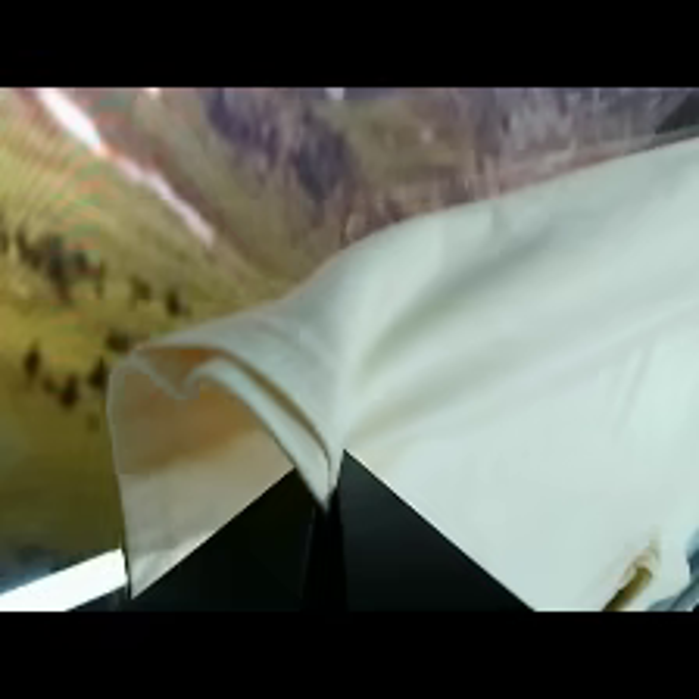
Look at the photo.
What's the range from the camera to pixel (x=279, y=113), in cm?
21.5
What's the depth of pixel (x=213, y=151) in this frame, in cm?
20.4
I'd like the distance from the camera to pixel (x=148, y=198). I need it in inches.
7.7
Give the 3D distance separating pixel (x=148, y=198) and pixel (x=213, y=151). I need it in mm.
23
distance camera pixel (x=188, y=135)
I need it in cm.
19.7
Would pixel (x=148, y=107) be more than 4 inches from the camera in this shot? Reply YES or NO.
YES.
